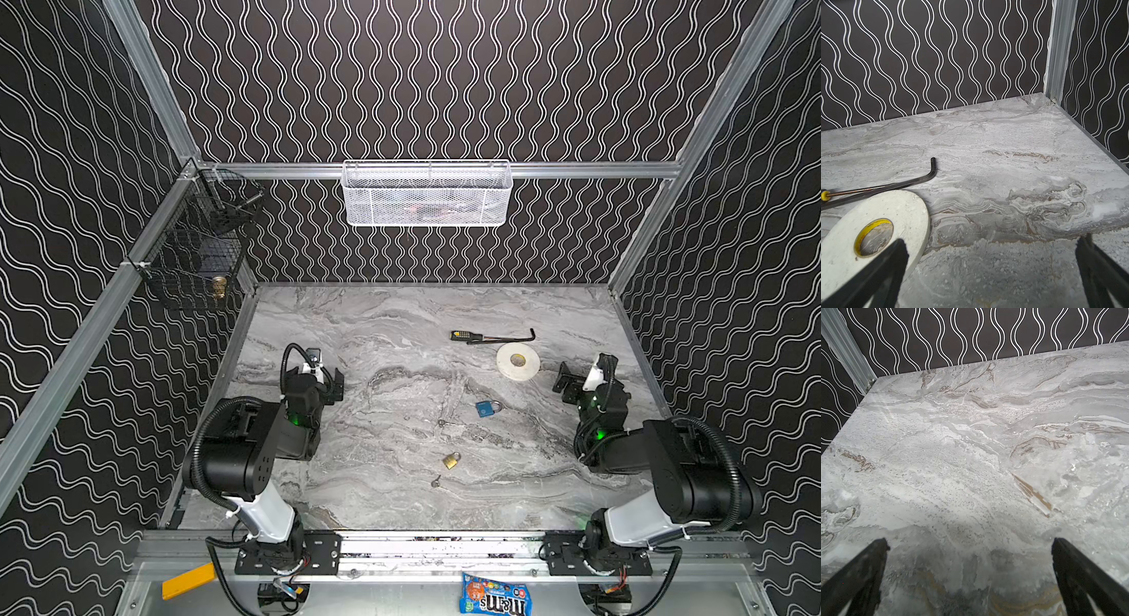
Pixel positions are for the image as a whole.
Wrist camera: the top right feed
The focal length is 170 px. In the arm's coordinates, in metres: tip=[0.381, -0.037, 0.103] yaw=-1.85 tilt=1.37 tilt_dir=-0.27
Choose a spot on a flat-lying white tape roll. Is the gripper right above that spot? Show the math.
Flat-lying white tape roll: at (841, 248)
Spot straight below the gripper: (998, 299)
Error right in the image ≈ -0.169 m
Error up in the image ≈ 0.045 m
Image right, in the arm's axes = (cos(yaw), sin(yaw)) = (cos(-1.85), sin(-1.85)) = (-0.276, -0.961)
Image up, in the arm's axes = (-sin(yaw), cos(yaw)) = (0.961, -0.276)
Move = error right × image right + error up × image up = -0.169 × (-0.276, -0.961) + 0.045 × (0.961, -0.276) = (0.090, 0.150) m
Target = tip + move = (0.381, -0.037) + (0.090, 0.150) = (0.471, 0.113) m
Length of the move = √(0.090² + 0.150²) = 0.175 m
Lined up (within 0.02 m)? 0.175 ≥ 0.02, so no
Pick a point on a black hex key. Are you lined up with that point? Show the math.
Black hex key: at (902, 184)
Spot straight below the gripper: (998, 299)
Error right in the image ≈ -0.135 m
Error up in the image ≈ 0.129 m
Image right, in the arm's axes = (cos(yaw), sin(yaw)) = (cos(-1.85), sin(-1.85)) = (-0.276, -0.961)
Image up, in the arm's axes = (-sin(yaw), cos(yaw)) = (0.961, -0.276)
Move = error right × image right + error up × image up = -0.135 × (-0.276, -0.961) + 0.129 × (0.961, -0.276) = (0.161, 0.094) m
Target = tip + move = (0.381, -0.037) + (0.161, 0.094) = (0.542, 0.057) m
Length of the move = √(0.161² + 0.094²) = 0.186 m
Lined up (within 0.02 m)? 0.186 ≥ 0.02, so no
